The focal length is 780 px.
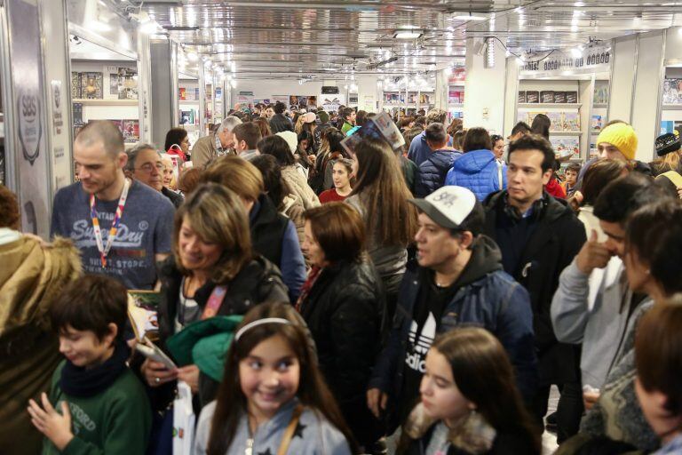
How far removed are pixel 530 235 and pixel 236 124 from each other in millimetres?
4460

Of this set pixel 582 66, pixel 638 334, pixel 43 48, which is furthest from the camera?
pixel 582 66

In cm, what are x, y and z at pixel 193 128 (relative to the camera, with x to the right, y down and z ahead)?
(-331, -221, 1738)

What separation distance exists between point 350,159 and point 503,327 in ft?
12.7

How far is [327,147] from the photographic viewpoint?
26.9ft

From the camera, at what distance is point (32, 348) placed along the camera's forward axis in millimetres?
2723

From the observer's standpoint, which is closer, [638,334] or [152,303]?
[638,334]

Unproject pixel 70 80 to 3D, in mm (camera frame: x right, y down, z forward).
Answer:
(-2155, -1171, 6191)

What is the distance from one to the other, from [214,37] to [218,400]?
13181mm

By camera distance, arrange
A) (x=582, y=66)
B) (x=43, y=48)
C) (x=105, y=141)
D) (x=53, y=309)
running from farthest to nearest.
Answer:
(x=582, y=66) > (x=43, y=48) > (x=105, y=141) > (x=53, y=309)

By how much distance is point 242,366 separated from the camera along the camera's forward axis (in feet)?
7.10

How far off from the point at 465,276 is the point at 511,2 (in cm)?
742

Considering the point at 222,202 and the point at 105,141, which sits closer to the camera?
the point at 222,202

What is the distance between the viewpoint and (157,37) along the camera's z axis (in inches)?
497

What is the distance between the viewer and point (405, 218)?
4.22 m

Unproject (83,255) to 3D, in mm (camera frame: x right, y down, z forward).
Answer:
(-1086, 118, 3281)

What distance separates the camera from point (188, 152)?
31.6 feet

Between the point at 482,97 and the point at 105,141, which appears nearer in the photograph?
the point at 105,141

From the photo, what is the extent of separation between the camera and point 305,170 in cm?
751

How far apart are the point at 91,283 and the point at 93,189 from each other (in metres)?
0.76

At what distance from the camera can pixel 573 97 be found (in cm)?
1386

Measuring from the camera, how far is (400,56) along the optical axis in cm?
1927

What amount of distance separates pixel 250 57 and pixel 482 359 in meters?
20.2
